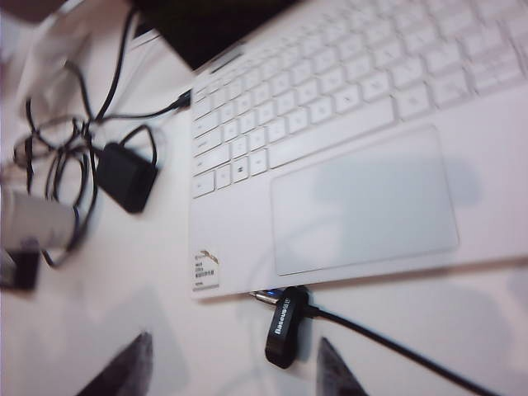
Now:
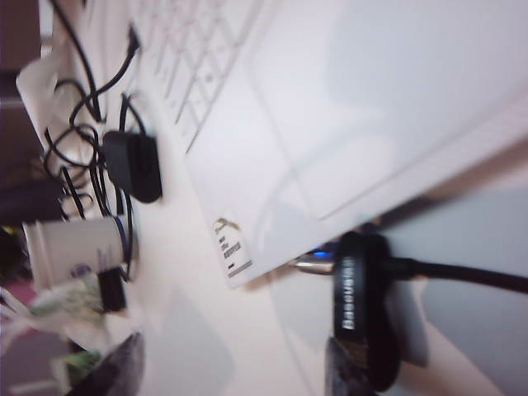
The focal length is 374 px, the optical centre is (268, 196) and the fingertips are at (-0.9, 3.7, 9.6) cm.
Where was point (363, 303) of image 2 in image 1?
[288, 323]
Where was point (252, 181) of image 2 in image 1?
[243, 238]
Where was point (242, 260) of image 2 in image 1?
[210, 282]
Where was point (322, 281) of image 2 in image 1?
[268, 307]
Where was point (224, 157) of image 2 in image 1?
[228, 216]
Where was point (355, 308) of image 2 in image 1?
[284, 325]
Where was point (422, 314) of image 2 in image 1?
[313, 337]
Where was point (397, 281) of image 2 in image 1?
[306, 317]
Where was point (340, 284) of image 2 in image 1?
[279, 310]
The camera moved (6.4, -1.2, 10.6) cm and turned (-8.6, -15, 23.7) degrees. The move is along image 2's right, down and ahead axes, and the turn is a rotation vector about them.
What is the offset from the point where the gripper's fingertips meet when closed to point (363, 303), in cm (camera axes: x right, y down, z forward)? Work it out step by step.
In image 1: (288, 323)
Lens distortion: small
Without the rotation = (288, 323) rotated by (8.6, 15, -23.7) degrees = (425, 231)
Shift in y = 231 - 303 = -72 px
Pixels from centre = 231 - 196 = 35 px
Depth = (focal length * move down - pixels from centre * move ahead) / shift = (374 * (-1.2) - 35 * 10.6) / (-72) = (-448.8 - 371) / (-72) = -819.8 / (-72) = 11.4 cm
Right of the camera = (x - centre x) * depth / focal length = (363 - 268) * 11.4 / 374 = 2.9 cm
Down from the camera = (y - centre y) * depth / focal length = (303 - 196) * 11.4 / 374 = 3.3 cm
From the fingertips = (right, down, depth) - fingertips = (2.9, 3.3, 11.4) - (-0.9, 3.7, 9.6) = (3.8, -0.4, 1.8) cm
Between the fingers? no
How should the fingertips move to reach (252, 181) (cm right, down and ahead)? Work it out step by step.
In image 1: (243, 238)
Lens distortion: small
Without the rotation = (243, 238) rotated by (8.6, 15, -23.7) degrees = (347, 169)
Shift in x = 347 - 252 = 95 px
Pixels from centre = 347 - 268 = 79 px
Depth = (focal length * move right - pixels from centre * move ahead) / shift = (374 * 6.4 - 79 * 10.6) / 95 = (2393.6 - 837.4) / 95 = 1556.2 / 95 = 16.4 cm
Right of the camera = (x - centre x) * depth / focal length = (252 - 268) * 16.4 / 374 = -0.7 cm
Down from the camera = (y - centre y) * depth / focal length = (181 - 196) * 16.4 / 374 = -0.7 cm
From the fingertips = (right, down, depth) - fingertips = (-0.7, -0.7, 16.4) - (-0.9, 3.7, 9.6) = (0.2, -4.4, 6.8) cm
Between the fingers? no
